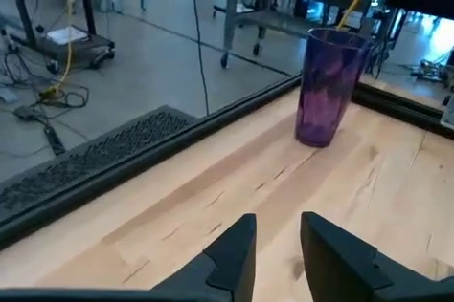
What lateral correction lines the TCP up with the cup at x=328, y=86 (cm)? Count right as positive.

9.2

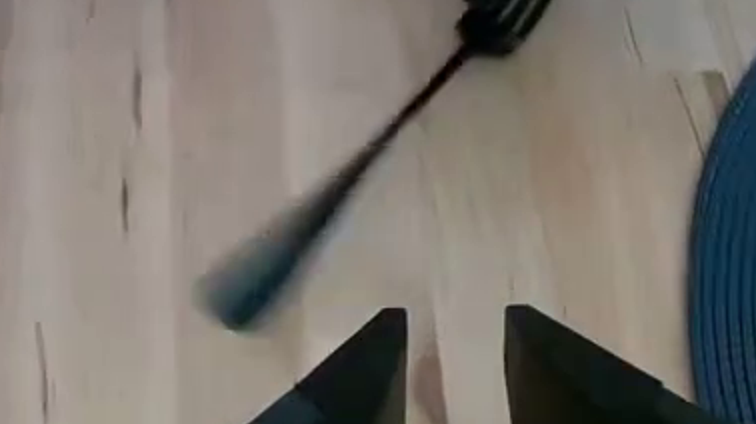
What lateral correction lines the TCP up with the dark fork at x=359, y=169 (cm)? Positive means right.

-2.7

